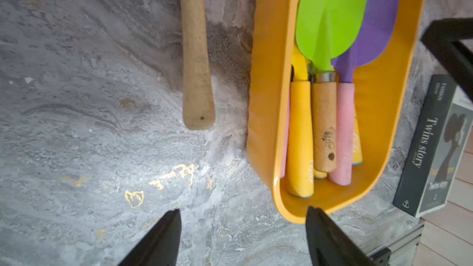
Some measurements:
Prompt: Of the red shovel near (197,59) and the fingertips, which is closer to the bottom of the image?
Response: The fingertips.

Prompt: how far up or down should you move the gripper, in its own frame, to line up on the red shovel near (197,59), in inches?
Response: 2.4 inches up.

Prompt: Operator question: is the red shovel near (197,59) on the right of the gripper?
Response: No.

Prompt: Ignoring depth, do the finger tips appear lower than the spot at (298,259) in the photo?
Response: No.

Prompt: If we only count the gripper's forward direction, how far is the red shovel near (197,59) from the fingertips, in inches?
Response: 2.4 inches.

